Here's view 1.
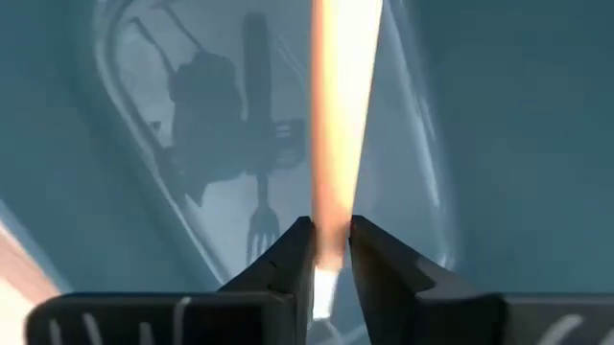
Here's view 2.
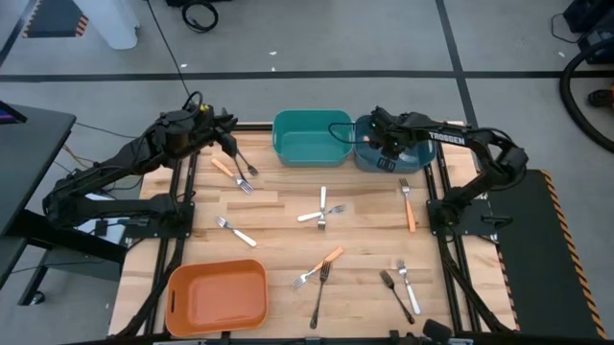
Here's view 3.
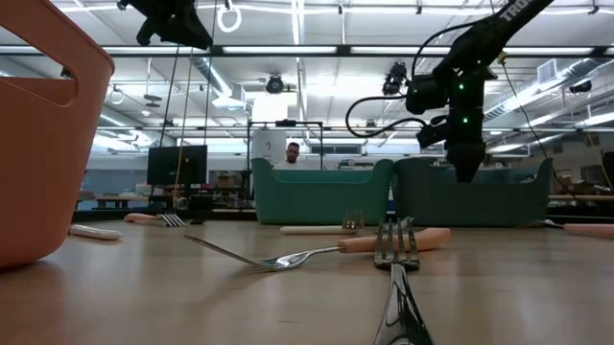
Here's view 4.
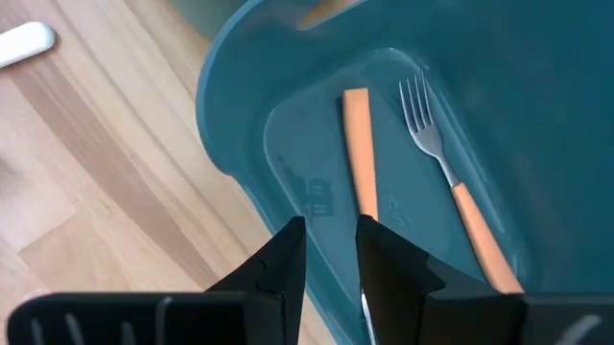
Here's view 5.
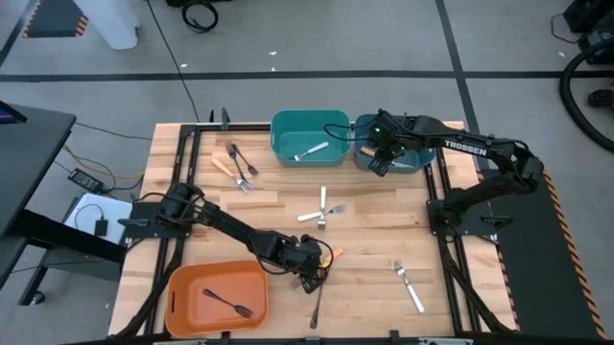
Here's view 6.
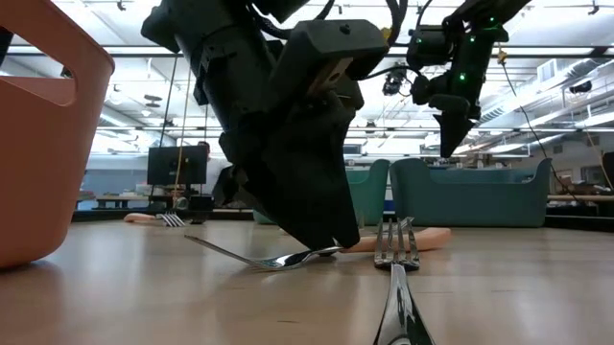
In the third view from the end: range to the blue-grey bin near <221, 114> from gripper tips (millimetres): 65
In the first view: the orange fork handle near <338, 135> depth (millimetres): 76
